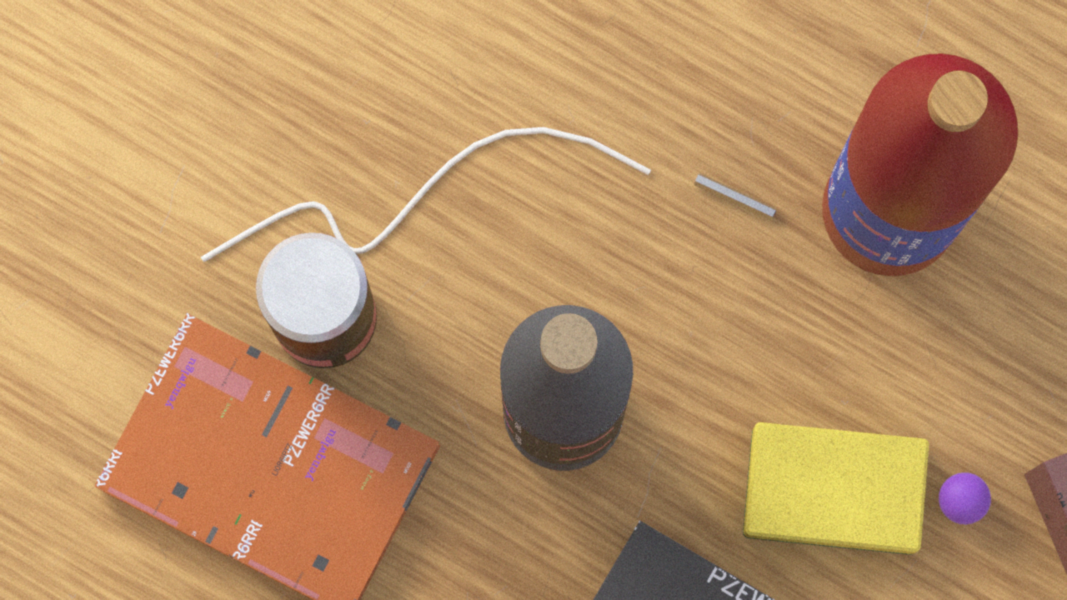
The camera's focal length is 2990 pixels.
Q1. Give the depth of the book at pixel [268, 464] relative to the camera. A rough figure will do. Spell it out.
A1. One hundred eighty-six centimetres

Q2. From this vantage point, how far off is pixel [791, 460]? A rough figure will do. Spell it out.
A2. One hundred eighty-five centimetres

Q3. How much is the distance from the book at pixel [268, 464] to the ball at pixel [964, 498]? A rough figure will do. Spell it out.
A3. Forty-three centimetres

